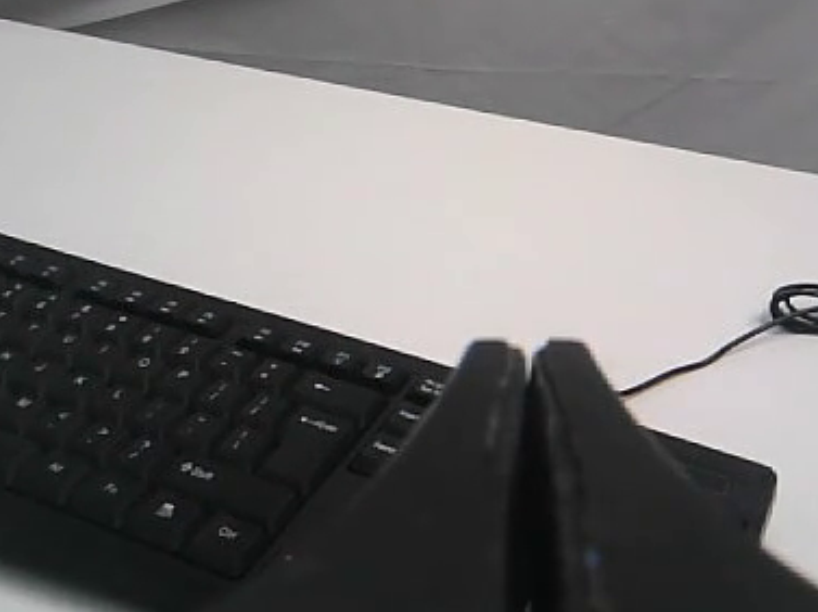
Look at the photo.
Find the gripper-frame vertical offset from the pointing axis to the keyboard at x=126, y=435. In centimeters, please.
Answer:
15.3 cm down
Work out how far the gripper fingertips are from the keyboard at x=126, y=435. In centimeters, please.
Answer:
approx. 31.4 cm
